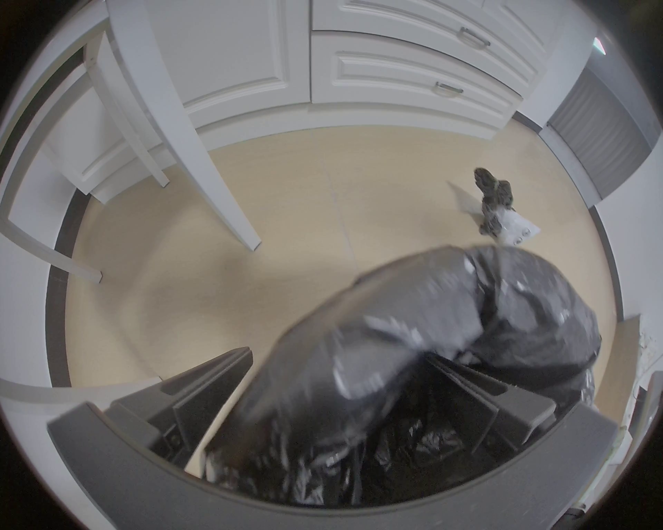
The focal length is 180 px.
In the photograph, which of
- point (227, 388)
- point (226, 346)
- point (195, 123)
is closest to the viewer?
point (227, 388)

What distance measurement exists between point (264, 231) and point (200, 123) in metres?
0.350

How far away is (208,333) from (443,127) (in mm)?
896

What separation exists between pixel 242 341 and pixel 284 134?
1.696 feet

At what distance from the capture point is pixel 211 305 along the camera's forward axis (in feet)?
0.894

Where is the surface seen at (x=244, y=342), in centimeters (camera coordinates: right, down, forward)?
(-14.0, 12.4, 25.8)

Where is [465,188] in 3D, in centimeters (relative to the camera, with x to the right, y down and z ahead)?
(37.2, -21.4, 39.8)

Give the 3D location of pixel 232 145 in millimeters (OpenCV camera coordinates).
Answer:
(-278, -341, 407)

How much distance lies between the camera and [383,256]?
0.319m

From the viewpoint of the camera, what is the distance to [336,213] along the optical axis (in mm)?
343

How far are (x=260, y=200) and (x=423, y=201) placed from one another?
35.8 cm

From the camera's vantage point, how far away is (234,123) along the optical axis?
0.352m

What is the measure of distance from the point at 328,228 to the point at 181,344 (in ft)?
1.136

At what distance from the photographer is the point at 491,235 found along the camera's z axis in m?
0.349

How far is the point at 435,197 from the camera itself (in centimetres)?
37.5

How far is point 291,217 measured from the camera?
13.18 inches

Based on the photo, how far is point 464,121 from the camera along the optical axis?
445 millimetres

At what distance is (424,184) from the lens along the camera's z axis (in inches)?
15.18

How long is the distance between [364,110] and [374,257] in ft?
1.422

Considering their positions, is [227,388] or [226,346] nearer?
[227,388]

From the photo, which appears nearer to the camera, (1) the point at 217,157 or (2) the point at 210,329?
(2) the point at 210,329

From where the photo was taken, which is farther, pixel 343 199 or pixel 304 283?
pixel 343 199

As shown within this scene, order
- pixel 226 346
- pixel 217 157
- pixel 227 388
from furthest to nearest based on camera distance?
pixel 217 157, pixel 226 346, pixel 227 388
